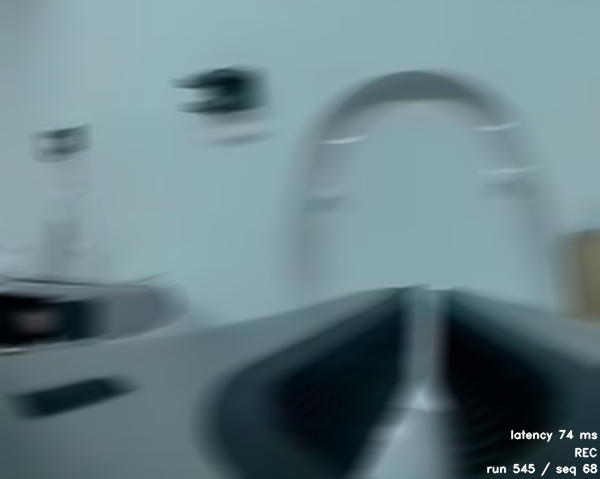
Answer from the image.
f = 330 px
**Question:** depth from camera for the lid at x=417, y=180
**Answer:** Depth: 429 millimeters.

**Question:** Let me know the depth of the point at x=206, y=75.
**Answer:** The camera is 799 millimeters from the point at x=206, y=75.

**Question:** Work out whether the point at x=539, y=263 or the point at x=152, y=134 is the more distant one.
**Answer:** The point at x=152, y=134, I'd say.

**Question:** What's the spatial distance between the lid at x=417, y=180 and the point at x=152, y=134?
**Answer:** Estimated: 998 millimeters.

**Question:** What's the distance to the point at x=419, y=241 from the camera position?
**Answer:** Around 440 millimeters.

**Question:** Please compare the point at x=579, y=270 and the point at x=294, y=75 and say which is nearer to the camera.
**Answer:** The point at x=579, y=270 is the nearer one.

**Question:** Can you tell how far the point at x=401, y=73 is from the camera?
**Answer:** 393 millimeters, roughly.

